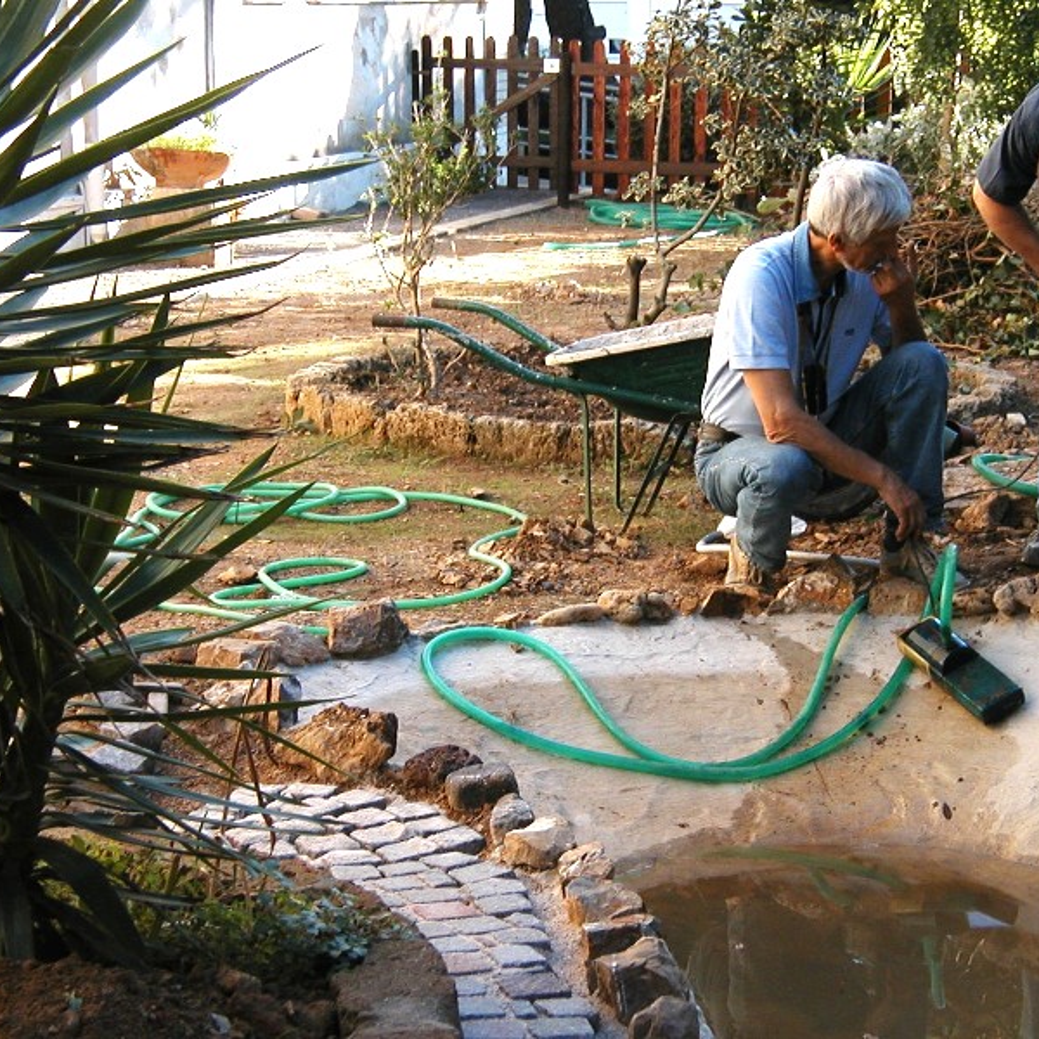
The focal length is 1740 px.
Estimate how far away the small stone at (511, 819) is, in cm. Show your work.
Edge pixels: (489, 836), (533, 809)
Physical span ≈ 11.4 cm
Span in the image = √((533 - 489)² + (836 - 809)²) = 52 px
Depth = focal length × physical span / span in the image = 1740 × 11.4 / 52 = 381.5 cm
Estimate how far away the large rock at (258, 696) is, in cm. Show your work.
Edge pixels: (203, 700), (302, 689)
Physical span ≈ 25.4 cm
Span in the image = √((302 - 203)² + (700 - 689)²) = 100 px
Depth = focal length × physical span / span in the image = 1740 × 25.4 / 100 = 442.0 cm
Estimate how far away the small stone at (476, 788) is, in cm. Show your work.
Edge pixels: (445, 801), (514, 772)
Physical span ≈ 17.2 cm
Span in the image = √((514 - 445)² + (801 - 772)²) = 75 px
Depth = focal length × physical span / span in the image = 1740 × 17.2 / 75 = 399.0 cm
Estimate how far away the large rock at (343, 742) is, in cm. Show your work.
Edge pixels: (275, 748), (395, 754)
Physical span ≈ 29.1 cm
Span in the image = √((395 - 275)² + (754 - 748)²) = 120 px
Depth = focal length × physical span / span in the image = 1740 × 29.1 / 120 = 421.9 cm
